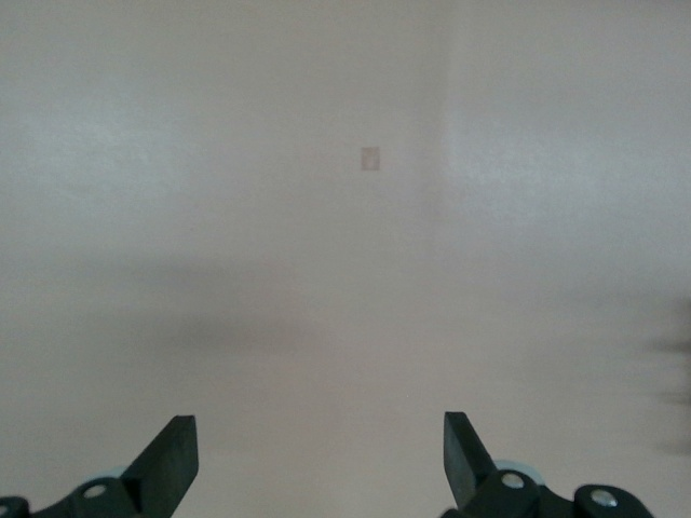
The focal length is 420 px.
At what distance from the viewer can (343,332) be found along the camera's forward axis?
0.57 metres

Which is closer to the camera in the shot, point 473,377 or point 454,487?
point 454,487

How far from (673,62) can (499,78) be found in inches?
8.61

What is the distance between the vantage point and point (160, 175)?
54.7cm

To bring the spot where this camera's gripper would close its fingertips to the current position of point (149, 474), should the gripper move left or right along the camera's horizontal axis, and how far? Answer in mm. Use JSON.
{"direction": "left", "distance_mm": 45}

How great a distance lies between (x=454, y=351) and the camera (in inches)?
22.45

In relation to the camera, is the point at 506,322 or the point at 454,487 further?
the point at 506,322

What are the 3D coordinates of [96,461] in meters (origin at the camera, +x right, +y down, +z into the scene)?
(-0.361, 0.283, 0.593)

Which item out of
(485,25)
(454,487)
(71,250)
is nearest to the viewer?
(454,487)

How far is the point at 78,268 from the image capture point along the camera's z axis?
1.843ft

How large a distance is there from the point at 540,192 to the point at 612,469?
1.336ft

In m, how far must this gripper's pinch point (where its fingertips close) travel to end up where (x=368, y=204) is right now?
0.41

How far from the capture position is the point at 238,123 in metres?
0.54

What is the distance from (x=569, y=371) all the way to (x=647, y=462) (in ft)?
0.58

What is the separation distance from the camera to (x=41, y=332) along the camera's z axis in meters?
0.57

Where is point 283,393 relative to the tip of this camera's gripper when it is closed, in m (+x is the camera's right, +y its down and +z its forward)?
(-0.081, 0.118, 0.415)

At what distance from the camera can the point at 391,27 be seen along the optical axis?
52.3cm

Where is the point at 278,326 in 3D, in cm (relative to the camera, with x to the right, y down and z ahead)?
(-9.6, 8.5, 56.9)

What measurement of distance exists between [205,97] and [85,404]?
0.45 m

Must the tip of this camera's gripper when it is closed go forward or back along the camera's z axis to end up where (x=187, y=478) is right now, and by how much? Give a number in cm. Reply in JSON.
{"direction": "back", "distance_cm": 2.3}

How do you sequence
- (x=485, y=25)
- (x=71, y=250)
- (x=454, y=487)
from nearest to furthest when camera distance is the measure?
(x=454, y=487)
(x=485, y=25)
(x=71, y=250)

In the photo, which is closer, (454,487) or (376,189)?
(454,487)

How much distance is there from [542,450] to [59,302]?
0.70 meters

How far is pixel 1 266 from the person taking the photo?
56.2cm

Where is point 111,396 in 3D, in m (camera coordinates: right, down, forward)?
(-0.333, 0.187, 0.582)

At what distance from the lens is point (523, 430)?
58.2 cm

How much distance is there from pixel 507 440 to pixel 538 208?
32.4 cm
